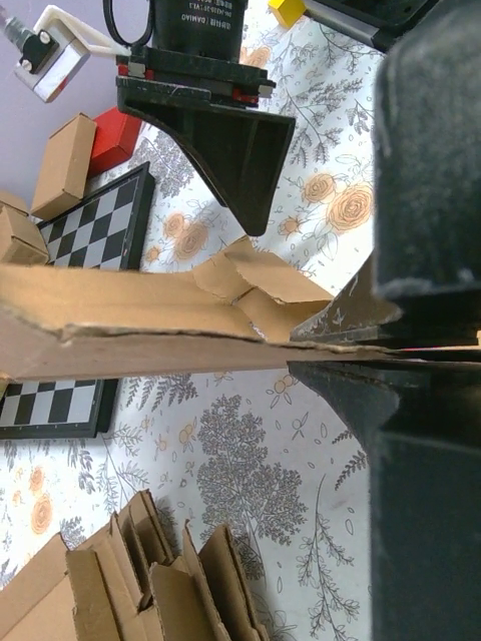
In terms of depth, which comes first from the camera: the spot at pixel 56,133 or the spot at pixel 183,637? spot at pixel 183,637
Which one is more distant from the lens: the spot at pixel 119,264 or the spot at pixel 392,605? spot at pixel 119,264
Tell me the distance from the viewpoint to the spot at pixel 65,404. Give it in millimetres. 430
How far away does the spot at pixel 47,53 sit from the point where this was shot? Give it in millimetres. 256
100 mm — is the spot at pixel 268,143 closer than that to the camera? nope
